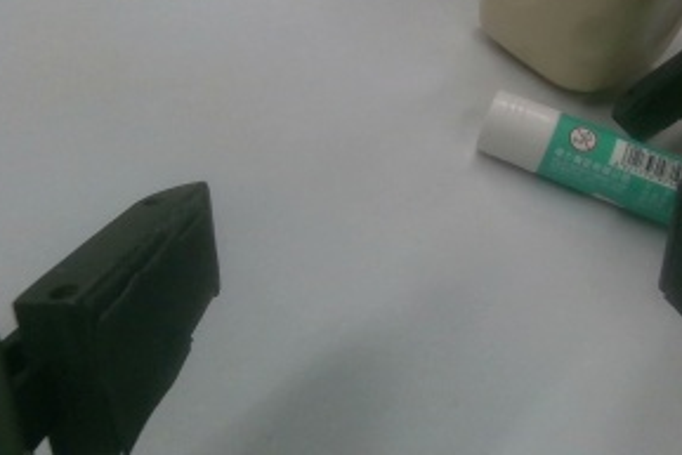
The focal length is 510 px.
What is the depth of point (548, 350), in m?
0.154
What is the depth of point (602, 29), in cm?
21.2
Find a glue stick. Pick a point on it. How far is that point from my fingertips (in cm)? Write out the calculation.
Where the fingertips would meet: pixel (433, 206), depth ≈ 11.4 cm
Glue stick: pixel (536, 137), depth ≈ 19.0 cm
Ahead = object depth - fingertip depth = 19.0 - 11.4 = 7.6 cm
Right of the fingertips ≈ 4.5 cm
Down from the fingertips ≈ -2.0 cm
Total distance = √(ahead² + right² + down²) = √(7.6² + 4.5² + (-2.0)²) = 9.1 cm
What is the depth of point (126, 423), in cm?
6.4
